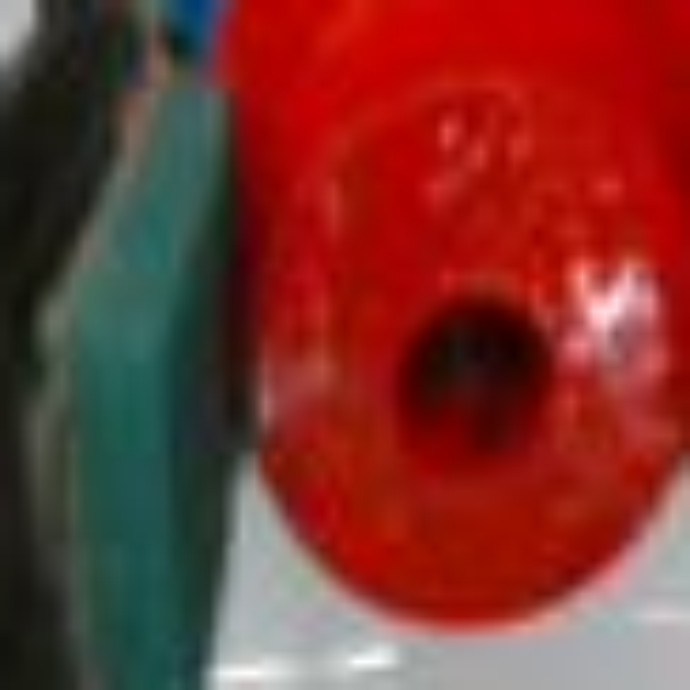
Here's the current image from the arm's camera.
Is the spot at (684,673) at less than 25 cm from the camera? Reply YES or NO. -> NO
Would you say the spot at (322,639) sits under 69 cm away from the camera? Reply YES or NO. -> YES
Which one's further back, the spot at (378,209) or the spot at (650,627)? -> the spot at (650,627)
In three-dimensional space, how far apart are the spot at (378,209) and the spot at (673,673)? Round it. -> 32 cm
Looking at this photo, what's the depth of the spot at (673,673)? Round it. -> 33 cm
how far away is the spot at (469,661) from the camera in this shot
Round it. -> 32 cm
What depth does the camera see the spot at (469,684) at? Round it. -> 33 cm
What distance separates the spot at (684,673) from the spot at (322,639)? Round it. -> 15 cm
